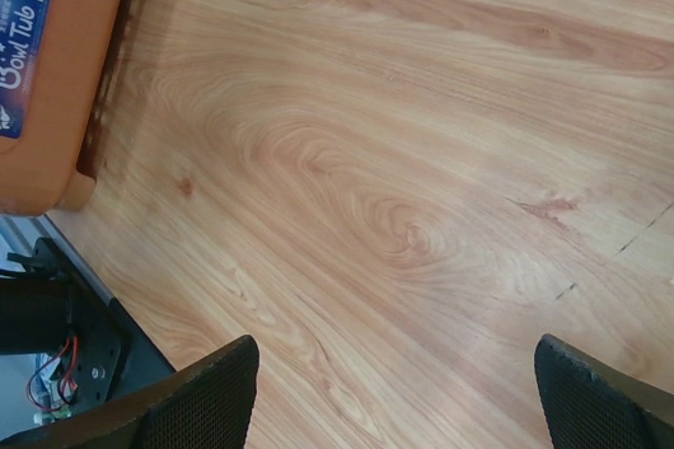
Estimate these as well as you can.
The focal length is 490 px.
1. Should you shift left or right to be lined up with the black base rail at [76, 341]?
left
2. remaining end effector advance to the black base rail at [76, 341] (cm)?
about 14.8 cm
